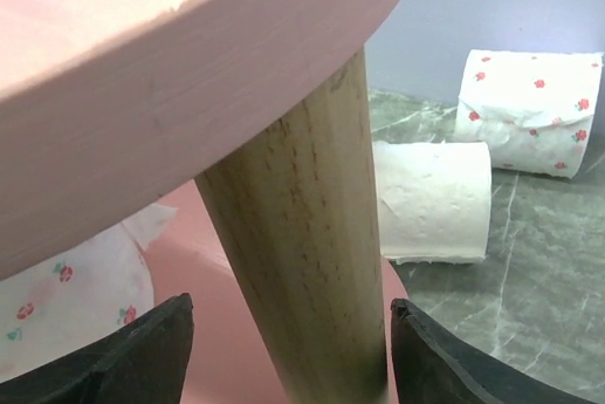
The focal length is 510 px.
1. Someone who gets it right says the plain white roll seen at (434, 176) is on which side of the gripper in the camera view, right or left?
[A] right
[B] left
[A] right
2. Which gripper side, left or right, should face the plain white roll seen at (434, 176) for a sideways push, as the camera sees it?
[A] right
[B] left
[A] right
